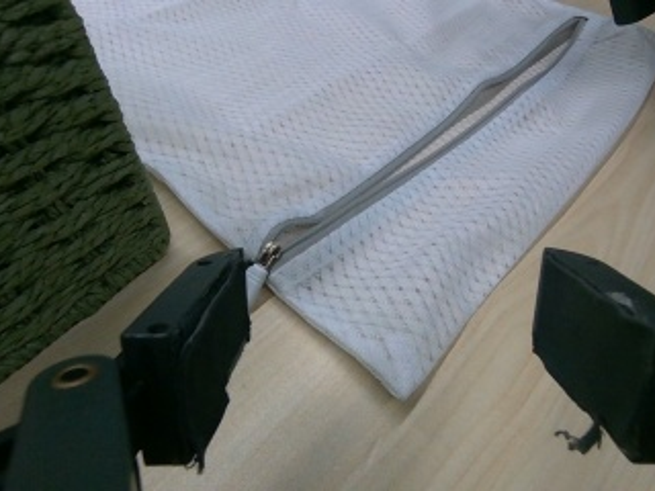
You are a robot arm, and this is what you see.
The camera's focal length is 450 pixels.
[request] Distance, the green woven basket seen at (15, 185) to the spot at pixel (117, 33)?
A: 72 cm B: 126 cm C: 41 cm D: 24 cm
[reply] D
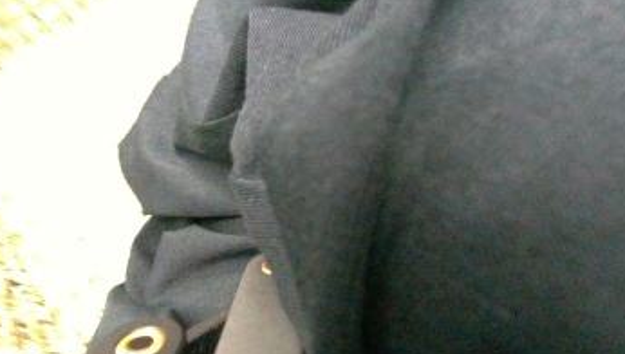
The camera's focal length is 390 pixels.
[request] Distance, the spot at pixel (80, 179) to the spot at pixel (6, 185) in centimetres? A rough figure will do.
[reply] 4 cm
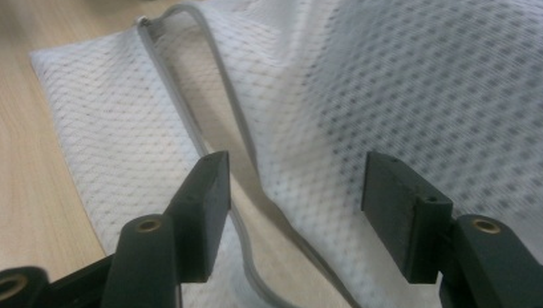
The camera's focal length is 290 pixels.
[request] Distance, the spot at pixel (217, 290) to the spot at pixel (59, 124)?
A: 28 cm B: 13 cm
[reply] B
